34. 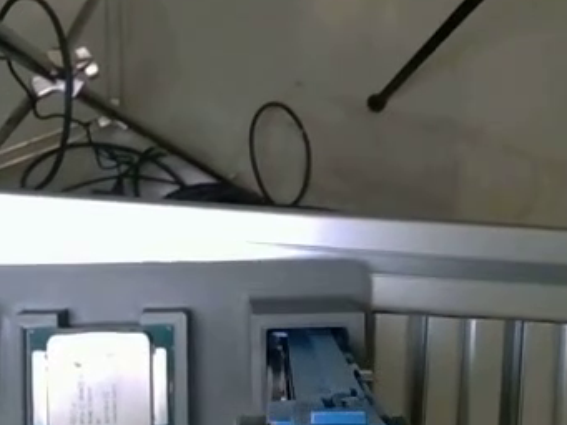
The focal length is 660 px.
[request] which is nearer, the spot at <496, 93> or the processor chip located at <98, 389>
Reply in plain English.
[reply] In the comparison between the spot at <496, 93> and the processor chip located at <98, 389>, the closer to the camera is the processor chip located at <98, 389>.
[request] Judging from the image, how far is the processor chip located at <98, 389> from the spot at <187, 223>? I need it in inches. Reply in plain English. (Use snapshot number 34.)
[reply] As the crow flies, the processor chip located at <98, 389> to the spot at <187, 223> is 2.8 inches.
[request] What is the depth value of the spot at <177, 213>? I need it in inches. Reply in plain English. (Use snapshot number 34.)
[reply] In camera coordinates, the spot at <177, 213> has a depth of 10.2 inches.
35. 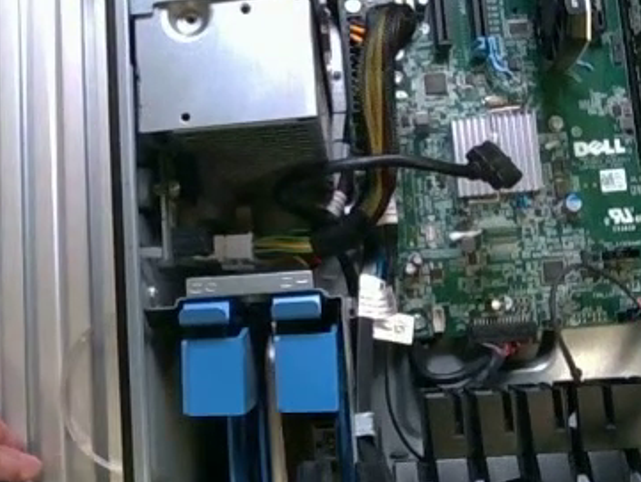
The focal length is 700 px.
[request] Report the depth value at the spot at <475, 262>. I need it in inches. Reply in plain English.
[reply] In this image, the depth of the spot at <475, 262> is roughly 14.8 inches.
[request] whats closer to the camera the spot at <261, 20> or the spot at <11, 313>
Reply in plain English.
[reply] The spot at <261, 20> and the spot at <11, 313> differ in depth, and the closer of them is the spot at <261, 20>.
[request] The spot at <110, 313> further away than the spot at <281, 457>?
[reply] yes
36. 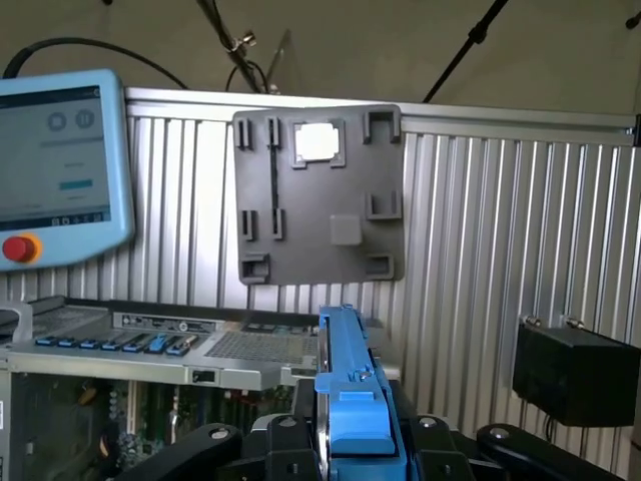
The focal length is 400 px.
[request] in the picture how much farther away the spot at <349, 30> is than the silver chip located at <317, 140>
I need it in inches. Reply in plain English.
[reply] The offset in depth of the spot at <349, 30> relative to the silver chip located at <317, 140> is 32.2 inches.
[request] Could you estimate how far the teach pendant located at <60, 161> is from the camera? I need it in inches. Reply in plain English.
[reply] From where the picture was taken, the teach pendant located at <60, 161> is about 18.4 inches away.
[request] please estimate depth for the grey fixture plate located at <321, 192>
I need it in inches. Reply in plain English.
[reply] From where the picture was taken, the grey fixture plate located at <321, 192> is about 19.2 inches away.
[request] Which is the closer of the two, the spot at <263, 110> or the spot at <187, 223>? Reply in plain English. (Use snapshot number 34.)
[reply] Between the spot at <263, 110> and the spot at <187, 223>, the one closer to the camera is the spot at <187, 223>.
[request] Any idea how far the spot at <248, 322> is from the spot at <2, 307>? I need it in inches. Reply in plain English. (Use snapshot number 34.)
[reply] The distance of the spot at <248, 322> from the spot at <2, 307> is about 3.7 inches.
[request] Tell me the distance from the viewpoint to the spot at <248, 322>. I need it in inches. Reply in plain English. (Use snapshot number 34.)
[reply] The z-distance from the camera to the spot at <248, 322> is 9.8 inches.
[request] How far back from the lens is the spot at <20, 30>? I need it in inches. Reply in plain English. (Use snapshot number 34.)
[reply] Measured from the camera, the spot at <20, 30> is 41.6 inches away.
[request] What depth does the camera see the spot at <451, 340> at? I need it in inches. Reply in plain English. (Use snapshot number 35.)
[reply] In camera coordinates, the spot at <451, 340> has a depth of 15.1 inches.
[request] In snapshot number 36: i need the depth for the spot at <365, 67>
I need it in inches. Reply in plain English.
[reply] In camera coordinates, the spot at <365, 67> has a depth of 50.9 inches.
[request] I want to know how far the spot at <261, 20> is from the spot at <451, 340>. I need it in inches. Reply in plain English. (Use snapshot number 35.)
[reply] The actual distance between the spot at <261, 20> and the spot at <451, 340> is close to 8.4 inches.
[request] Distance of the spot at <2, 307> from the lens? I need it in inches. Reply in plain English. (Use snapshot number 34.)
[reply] The spot at <2, 307> has a depth from the camera of 9.8 inches.
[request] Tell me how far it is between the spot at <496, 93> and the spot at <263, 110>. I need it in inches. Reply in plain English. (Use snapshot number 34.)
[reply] A string stretched from the spot at <496, 93> to the spot at <263, 110> would measure 15.7 inches.
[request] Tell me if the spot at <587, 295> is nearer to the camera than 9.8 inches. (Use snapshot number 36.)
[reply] no
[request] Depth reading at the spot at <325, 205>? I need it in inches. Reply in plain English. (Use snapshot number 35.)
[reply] Looking through the camera, the spot at <325, 205> is about 15.1 inches away.
